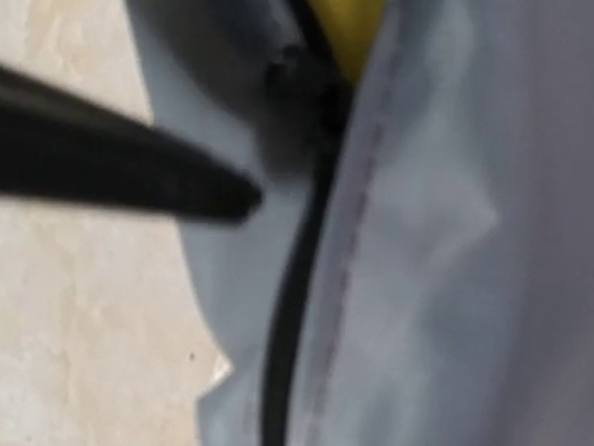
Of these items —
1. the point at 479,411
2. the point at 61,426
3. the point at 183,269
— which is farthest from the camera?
the point at 61,426

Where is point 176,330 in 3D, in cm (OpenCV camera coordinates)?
(-3.6, 3.2, 25.3)

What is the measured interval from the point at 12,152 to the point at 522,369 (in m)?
0.055

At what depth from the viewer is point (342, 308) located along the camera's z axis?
90mm

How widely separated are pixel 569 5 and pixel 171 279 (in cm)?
17.8

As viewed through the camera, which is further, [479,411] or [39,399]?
[39,399]

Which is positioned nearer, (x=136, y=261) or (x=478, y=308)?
(x=478, y=308)

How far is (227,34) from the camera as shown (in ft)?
0.393

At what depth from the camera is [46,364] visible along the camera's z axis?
0.929ft

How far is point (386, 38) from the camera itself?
9.5 cm

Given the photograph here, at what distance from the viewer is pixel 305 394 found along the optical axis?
0.090 metres

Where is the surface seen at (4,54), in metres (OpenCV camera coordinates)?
(-0.108, -0.062, 0.306)

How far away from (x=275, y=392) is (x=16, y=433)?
0.737 feet

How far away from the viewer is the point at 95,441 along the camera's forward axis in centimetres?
26.9

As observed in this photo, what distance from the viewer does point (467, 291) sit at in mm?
86

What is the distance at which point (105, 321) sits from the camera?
0.883ft

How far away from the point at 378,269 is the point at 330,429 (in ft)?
0.057

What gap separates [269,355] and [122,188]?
0.025 m

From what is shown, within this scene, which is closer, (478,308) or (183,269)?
(478,308)

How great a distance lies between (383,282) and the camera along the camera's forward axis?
8.9cm

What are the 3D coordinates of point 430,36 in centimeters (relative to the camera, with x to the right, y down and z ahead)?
(1.4, -2.0, 9.1)

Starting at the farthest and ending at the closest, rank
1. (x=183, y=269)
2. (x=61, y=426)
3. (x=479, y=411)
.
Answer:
(x=61, y=426), (x=183, y=269), (x=479, y=411)
